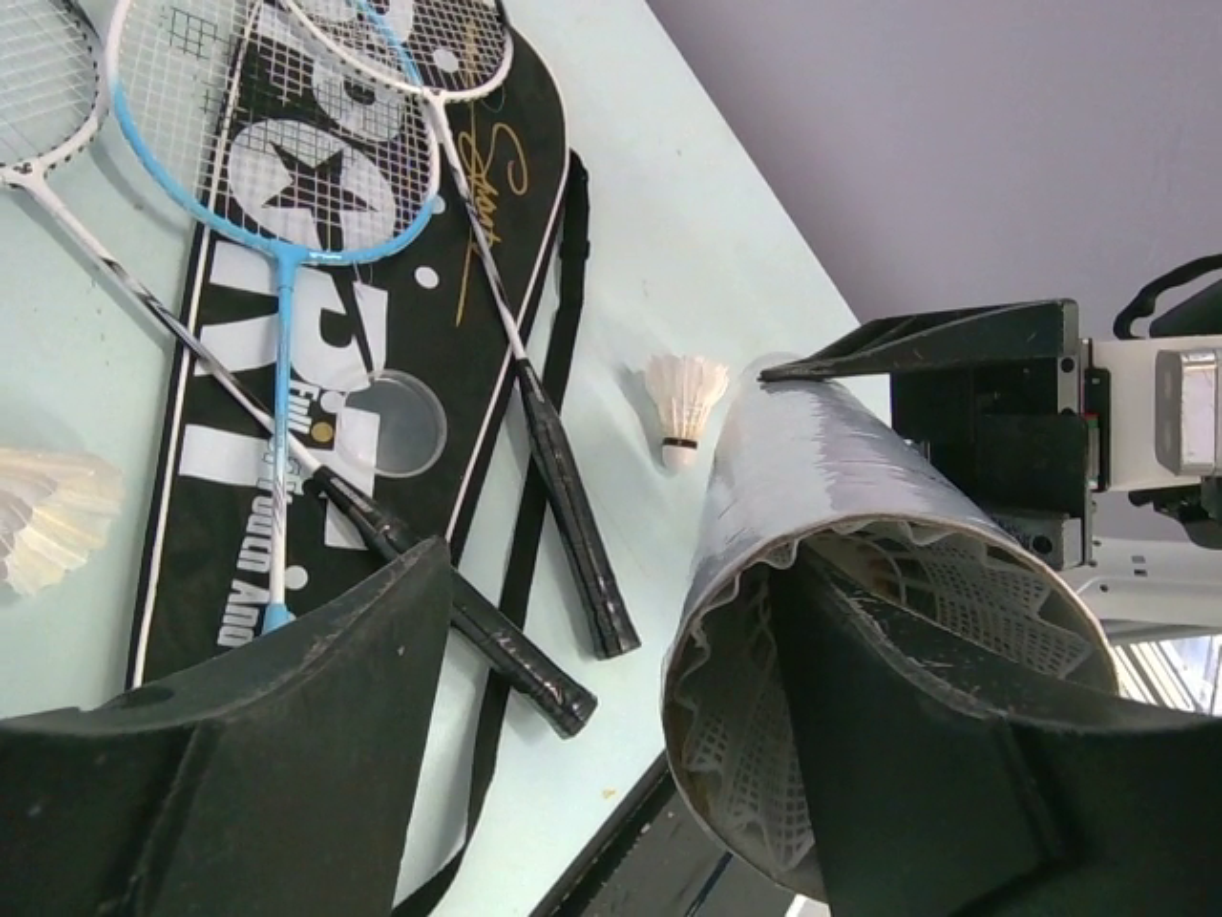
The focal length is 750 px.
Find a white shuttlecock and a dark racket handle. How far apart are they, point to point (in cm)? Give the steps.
White shuttlecock: at (62, 497), depth ≈ 31.9 cm
Dark racket handle: at (613, 631), depth ≈ 47.7 cm
Difference in the image plane ≈ 25.5 cm
Depth difference = 47.7 - 31.9 = 15.8 cm
Total distance = √(difference in the image plane² + depth difference²) = √(25.5² + 15.8²) = 30.0 cm
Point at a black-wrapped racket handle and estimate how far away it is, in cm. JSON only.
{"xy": [566, 705], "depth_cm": 42.6}
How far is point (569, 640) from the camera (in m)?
0.483
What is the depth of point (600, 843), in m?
0.450
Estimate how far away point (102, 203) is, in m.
0.407
